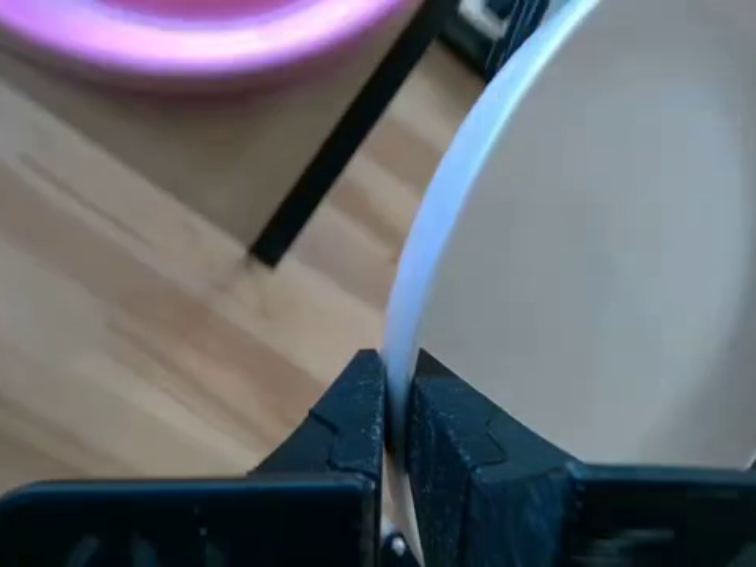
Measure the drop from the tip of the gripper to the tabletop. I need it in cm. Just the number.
24.7
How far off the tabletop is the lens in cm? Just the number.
34.9
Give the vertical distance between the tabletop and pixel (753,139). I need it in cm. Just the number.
22.7
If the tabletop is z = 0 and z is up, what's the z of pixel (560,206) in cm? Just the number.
23.8
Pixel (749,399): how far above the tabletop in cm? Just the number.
21.1
